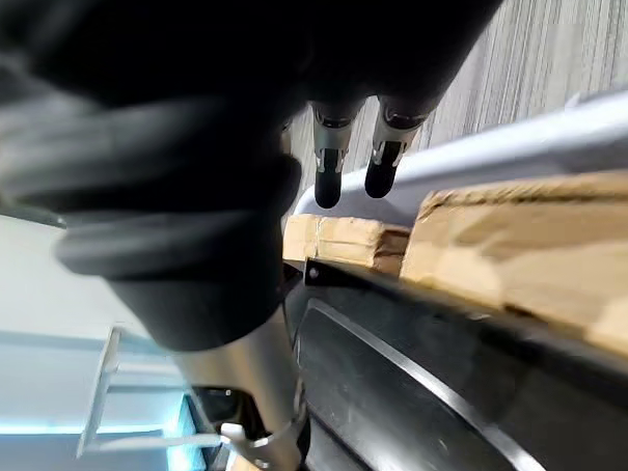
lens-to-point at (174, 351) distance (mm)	65
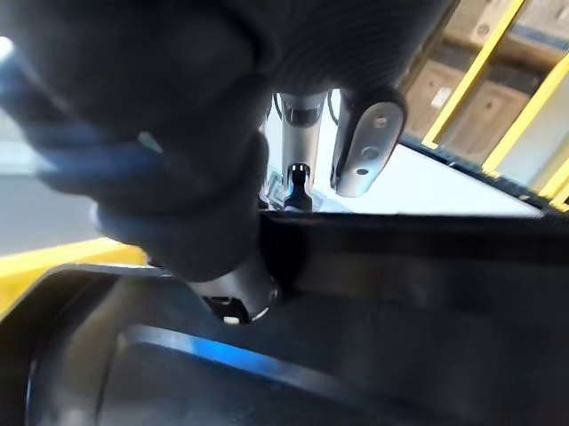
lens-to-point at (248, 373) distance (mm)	113
